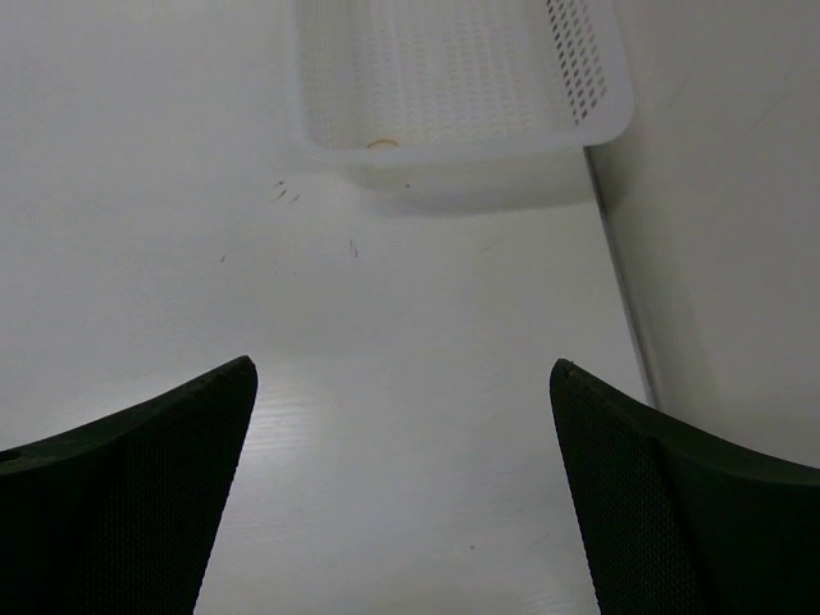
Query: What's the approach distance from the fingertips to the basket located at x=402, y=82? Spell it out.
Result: Forty centimetres
